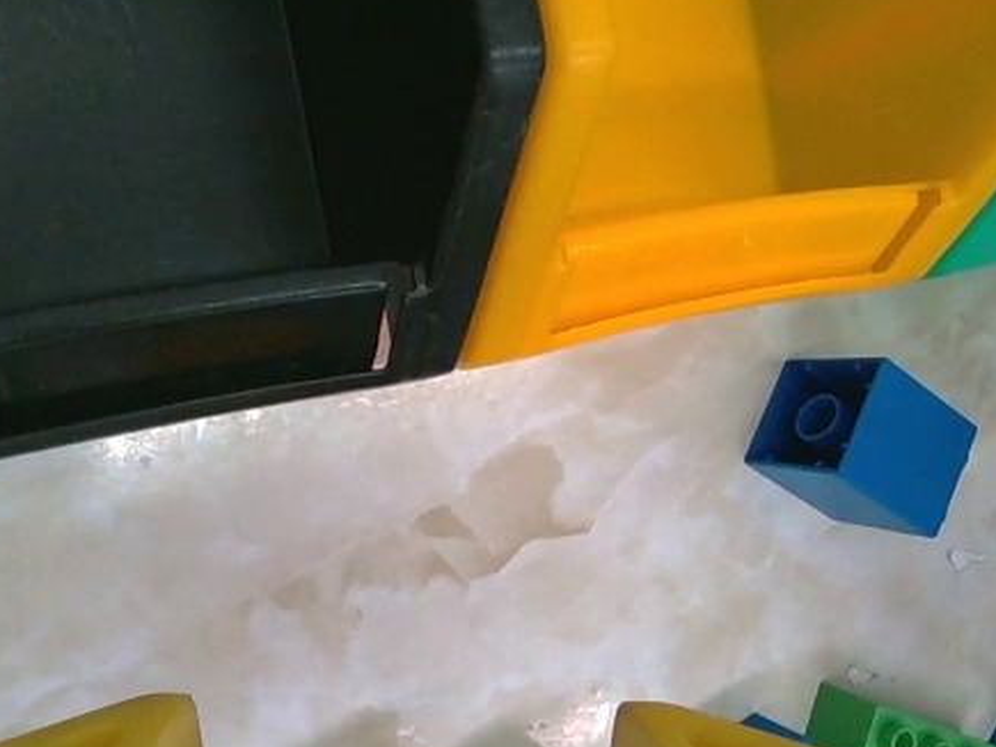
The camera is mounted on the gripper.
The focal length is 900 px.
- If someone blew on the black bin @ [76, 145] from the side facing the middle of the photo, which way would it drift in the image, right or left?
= left
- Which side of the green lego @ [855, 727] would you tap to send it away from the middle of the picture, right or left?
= left
